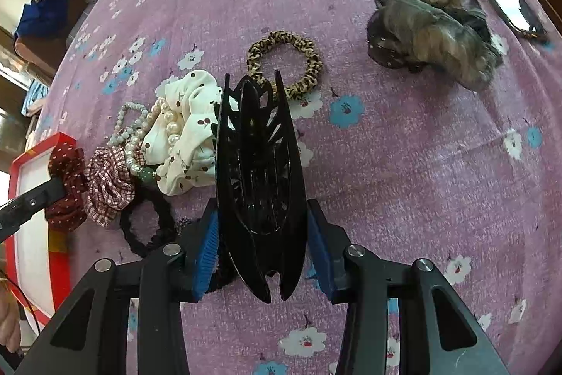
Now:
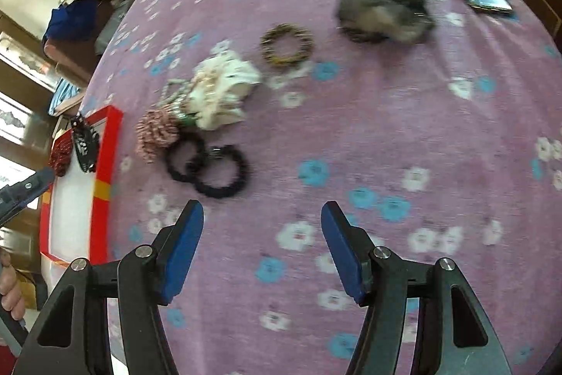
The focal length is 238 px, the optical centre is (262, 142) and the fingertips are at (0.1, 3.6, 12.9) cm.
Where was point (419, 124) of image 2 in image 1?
[466, 198]
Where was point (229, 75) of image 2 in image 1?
[201, 118]
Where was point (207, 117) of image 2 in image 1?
[171, 181]
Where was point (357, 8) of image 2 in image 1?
[411, 24]
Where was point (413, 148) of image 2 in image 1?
[457, 231]
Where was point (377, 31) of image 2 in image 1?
[434, 61]
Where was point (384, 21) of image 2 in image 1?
[450, 50]
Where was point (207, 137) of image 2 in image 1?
[174, 201]
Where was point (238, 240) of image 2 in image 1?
[228, 340]
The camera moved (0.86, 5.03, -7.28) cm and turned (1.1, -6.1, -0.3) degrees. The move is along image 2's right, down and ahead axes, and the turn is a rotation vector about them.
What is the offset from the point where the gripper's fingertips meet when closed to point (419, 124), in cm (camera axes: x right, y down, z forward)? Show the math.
Match in image 1: (466, 198)
Lens distortion: too large to triangulate
Depth ≈ 15.8 cm
Right of the camera ≈ 12.5 cm
Down from the camera ≈ -1.4 cm
From the fingertips = (right, down, depth) - fingertips = (12.5, -1.4, 15.8) - (0.1, 3.6, 12.9) = (12.4, -5.0, 2.9) cm
Is that point where the fingertips would close? no
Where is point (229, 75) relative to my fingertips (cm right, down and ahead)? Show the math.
Match in image 1: (201, 118)
Lens distortion: small
With the camera's turn undone = (201, 118) rotated by (-1.1, 6.1, 0.3) degrees = (228, 123)
Disparity in y = 123 - 75 = 48 px
Pixels from centre = 123 - 142 = -19 px
Depth = (focal length · move down - pixels from centre · move ahead) / disparity = (238 · 5.03 - (-19) · (-7.28)) / 48 = (1197.14 - 138.32) / 48 = 1058.82 / 48 = 22.1 cm
Right of the camera ≈ -3.1 cm
Down from the camera ≈ -6.5 cm
From the fingertips = (right, down, depth) - fingertips = (-3.1, -6.5, 22.1) - (0.1, 3.6, 12.9) = (-3.2, -10.1, 9.2) cm
Is that point where the fingertips would close? no
